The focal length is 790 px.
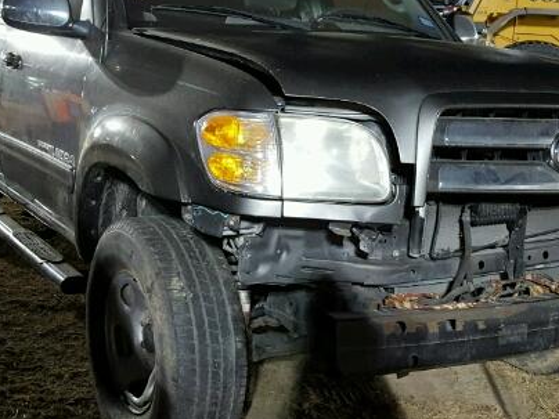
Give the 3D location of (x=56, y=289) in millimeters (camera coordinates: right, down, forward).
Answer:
(-1160, 415, 4184)

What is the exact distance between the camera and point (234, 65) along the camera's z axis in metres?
2.39

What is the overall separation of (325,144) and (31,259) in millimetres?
1573

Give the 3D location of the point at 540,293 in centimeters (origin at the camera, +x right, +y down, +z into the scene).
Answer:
(83, 27, 252)

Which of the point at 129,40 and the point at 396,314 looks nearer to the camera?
the point at 396,314

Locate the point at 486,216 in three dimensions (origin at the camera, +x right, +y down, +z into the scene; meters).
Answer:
(0.66, 0.02, 2.52)

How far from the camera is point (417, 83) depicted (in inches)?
89.9

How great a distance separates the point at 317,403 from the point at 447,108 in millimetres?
1360

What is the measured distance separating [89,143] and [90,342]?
27.3 inches

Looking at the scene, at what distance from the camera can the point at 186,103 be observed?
2376mm

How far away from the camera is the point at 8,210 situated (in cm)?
562

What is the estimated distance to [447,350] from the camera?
89.2 inches

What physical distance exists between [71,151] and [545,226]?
5.82ft

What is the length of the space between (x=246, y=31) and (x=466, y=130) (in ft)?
3.30

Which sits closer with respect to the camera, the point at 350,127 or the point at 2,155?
the point at 350,127

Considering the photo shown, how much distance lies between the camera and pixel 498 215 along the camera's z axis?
2.54 m

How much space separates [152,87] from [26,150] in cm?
122

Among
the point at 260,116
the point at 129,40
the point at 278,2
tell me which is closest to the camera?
the point at 260,116

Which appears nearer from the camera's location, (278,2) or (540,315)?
(540,315)

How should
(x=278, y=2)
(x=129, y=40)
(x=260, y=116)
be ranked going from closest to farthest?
(x=260, y=116), (x=129, y=40), (x=278, y=2)

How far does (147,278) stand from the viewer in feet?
7.61

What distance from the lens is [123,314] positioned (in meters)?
2.65

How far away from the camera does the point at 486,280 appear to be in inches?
105
